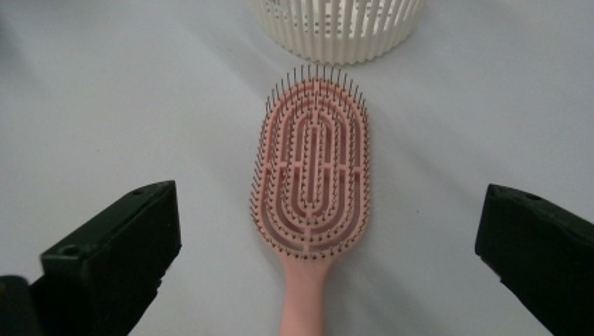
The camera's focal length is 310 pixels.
Measured from the camera, the spot at pixel (576,73) is 21.8 cm away.
Seen from the camera, the spot at pixel (472,123) lies at a depth of 20.8 cm.
Looking at the spot at pixel (273,304) and the spot at pixel (287,94), the camera sits closer to the spot at pixel (273,304).
When the spot at pixel (395,214) and the spot at pixel (74,282) are compared by distance to the camera, the closer is the spot at pixel (74,282).
The range from the camera to the spot at pixel (245,177) is 20.5 cm.
